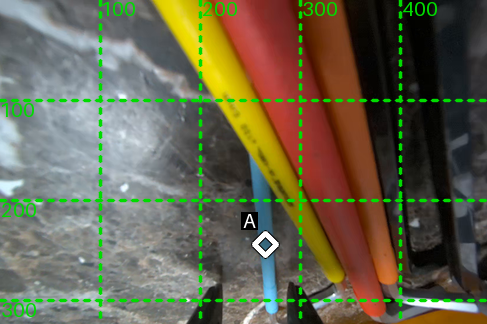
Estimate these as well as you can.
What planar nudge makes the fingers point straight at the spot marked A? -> 5 mm right, then 26 mm up
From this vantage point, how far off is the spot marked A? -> About 86 mm
